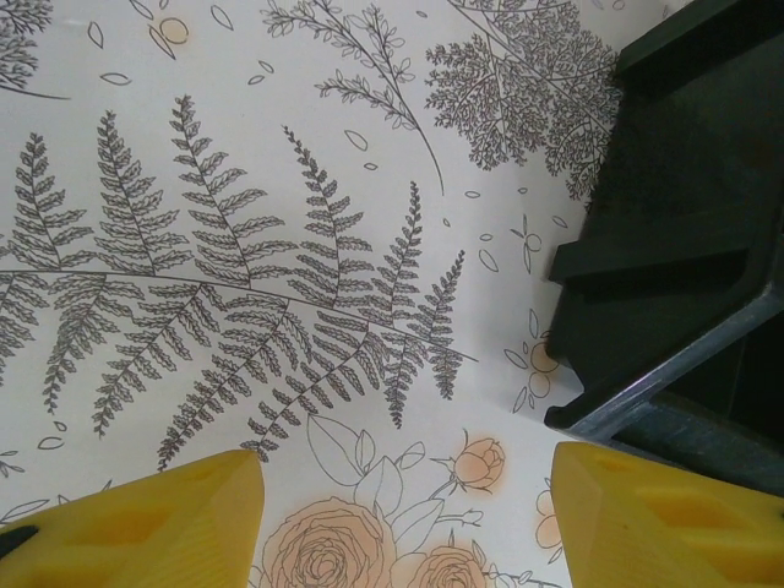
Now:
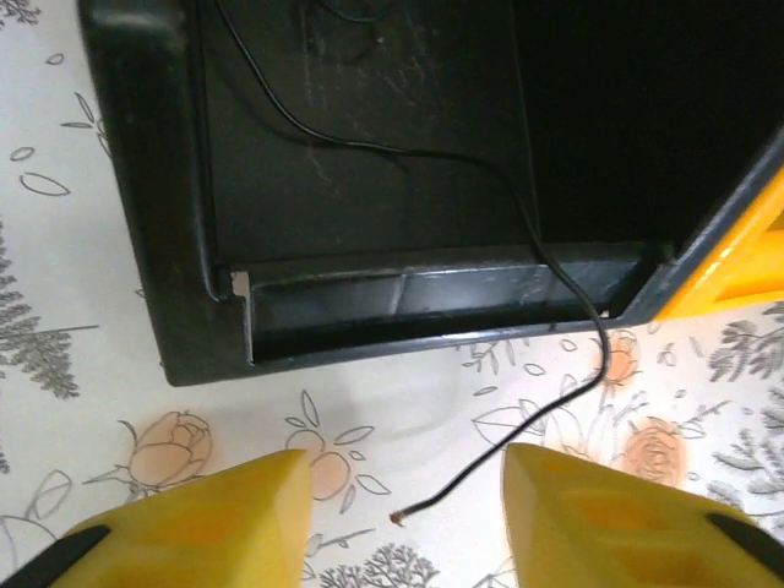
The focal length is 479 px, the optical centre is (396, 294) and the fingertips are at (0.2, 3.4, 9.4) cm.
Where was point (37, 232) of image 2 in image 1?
[485, 281]
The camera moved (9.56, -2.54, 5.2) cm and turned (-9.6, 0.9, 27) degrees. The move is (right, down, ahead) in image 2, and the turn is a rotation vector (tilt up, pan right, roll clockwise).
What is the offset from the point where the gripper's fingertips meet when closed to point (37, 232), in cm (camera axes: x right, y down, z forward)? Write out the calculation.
In image 1: (485, 281)
Lens distortion: small
Without the rotation = (485, 281) rotated by (9.6, -0.9, -27) degrees = (445, 164)
Shift in x = 445 - 37 = 408 px
Pixels from centre = 445 - 396 = 49 px
Depth = (focal length × move right - pixels from centre × move ahead) / shift = (479 × 9.56 - 49 × 5.2) / 408 = (4579.24 - 254.8) / 408 = 4324.44 / 408 = 10.6 cm
Right of the camera ≈ -8.1 cm
Down from the camera ≈ -1.4 cm
From the fingertips = (right, down, depth) - fingertips = (-8.1, -1.4, 10.6) - (0.2, 3.4, 9.4) = (-8.3, -4.8, 1.2) cm
If I closed now, would that point be between the fingertips? no
